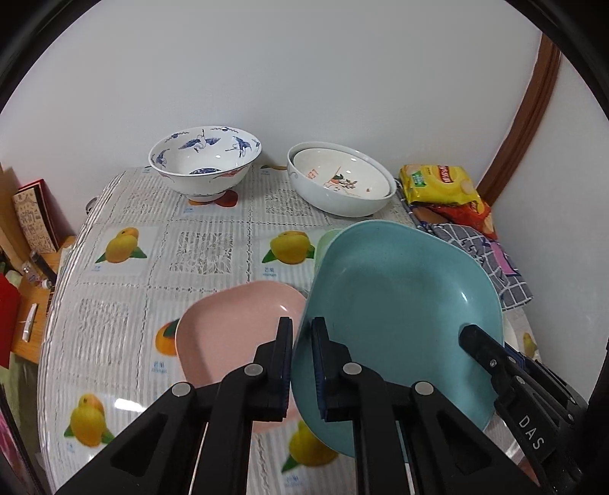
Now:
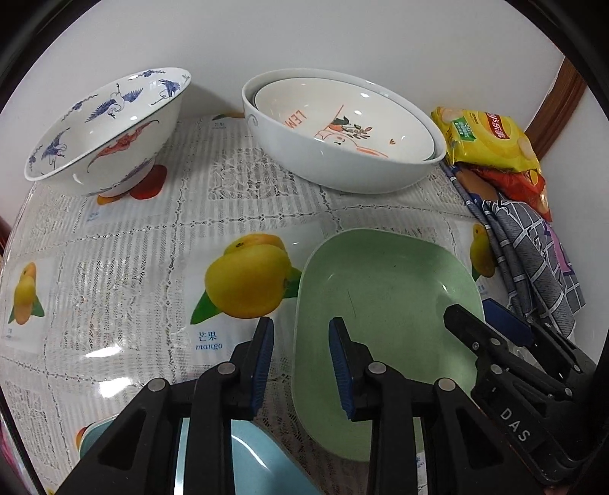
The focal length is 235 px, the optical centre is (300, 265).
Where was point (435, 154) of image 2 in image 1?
[389, 192]
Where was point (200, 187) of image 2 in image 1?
[260, 206]
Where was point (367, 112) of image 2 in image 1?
[354, 171]
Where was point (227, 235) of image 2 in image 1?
[277, 230]
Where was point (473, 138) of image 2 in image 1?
[424, 184]
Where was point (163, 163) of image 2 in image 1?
[233, 190]
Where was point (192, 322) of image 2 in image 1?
[262, 263]
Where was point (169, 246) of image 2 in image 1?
[246, 231]
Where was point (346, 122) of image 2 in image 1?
[341, 177]
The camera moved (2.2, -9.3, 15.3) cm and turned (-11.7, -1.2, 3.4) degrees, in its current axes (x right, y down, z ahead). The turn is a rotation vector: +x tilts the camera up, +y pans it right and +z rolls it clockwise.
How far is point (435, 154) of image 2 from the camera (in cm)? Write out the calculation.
In image 1: (389, 192)
Lens distortion: too large to triangulate
Depth by eye ≈ 16.8 cm
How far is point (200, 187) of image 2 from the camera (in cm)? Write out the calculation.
In image 1: (260, 206)
Lens distortion: too large to triangulate
Depth by eye ≈ 18.0 cm
